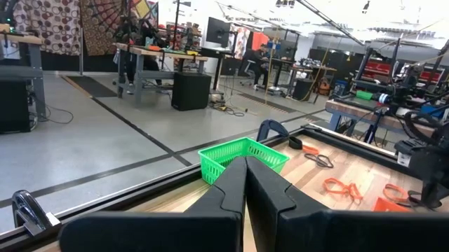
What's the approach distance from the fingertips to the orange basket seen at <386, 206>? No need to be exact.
0.20 m
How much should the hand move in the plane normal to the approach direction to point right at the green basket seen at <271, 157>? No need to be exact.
right 0.08 m, down 0.16 m
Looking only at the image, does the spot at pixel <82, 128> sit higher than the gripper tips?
yes
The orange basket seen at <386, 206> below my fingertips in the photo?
yes
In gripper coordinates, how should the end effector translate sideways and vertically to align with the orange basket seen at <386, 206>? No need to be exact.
right 0.24 m, down 0.18 m
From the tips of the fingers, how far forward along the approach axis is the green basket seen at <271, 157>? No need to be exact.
0.32 m
